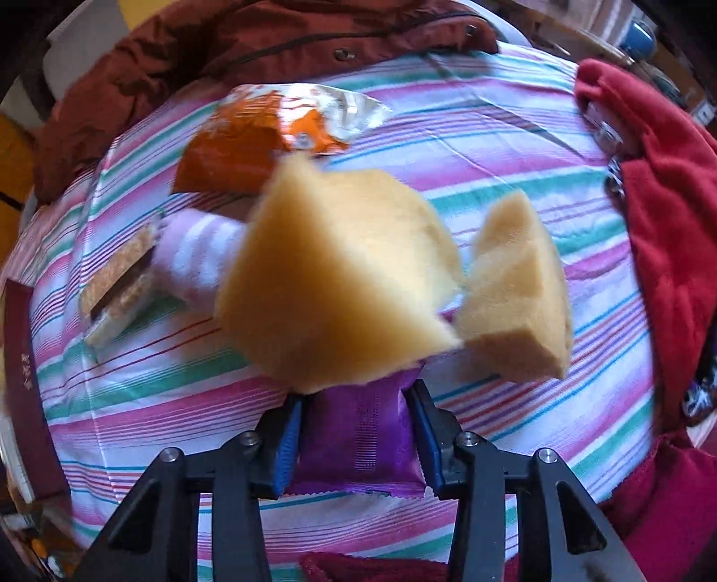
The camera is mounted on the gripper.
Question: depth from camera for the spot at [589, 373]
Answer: 0.112 metres

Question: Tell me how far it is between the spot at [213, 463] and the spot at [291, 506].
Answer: 0.070 metres

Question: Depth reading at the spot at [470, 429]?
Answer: 0.115 metres

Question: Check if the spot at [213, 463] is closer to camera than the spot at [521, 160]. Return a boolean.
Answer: true

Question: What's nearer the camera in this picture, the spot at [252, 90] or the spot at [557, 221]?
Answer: the spot at [252, 90]

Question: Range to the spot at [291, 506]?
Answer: 0.111 metres

